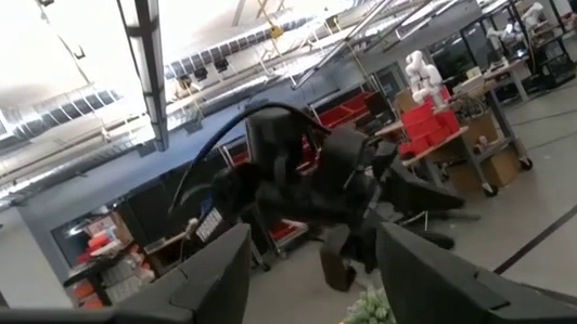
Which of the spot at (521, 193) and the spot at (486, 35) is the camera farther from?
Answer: The spot at (486, 35).
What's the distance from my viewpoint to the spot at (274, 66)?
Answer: 5.11 m.
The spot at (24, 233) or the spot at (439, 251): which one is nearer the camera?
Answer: The spot at (439, 251).
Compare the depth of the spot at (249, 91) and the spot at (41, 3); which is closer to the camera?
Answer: The spot at (41, 3).
